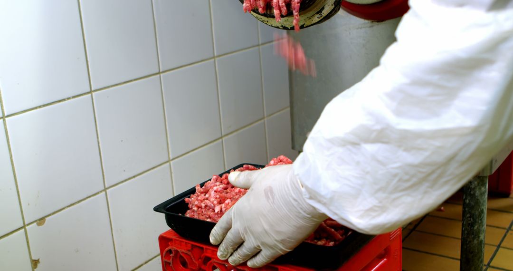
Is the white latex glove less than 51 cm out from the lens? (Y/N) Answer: N
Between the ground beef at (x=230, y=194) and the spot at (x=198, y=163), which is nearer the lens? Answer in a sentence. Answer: The ground beef at (x=230, y=194) is the nearer one.
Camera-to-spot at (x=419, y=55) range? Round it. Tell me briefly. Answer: Somewhere near 100 cm.
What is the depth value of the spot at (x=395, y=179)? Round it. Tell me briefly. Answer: Somewhere near 103 cm.
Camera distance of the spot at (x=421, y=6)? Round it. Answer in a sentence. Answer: Its depth is about 100 cm.
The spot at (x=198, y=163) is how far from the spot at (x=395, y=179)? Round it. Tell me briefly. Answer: Straight line: 80 cm.
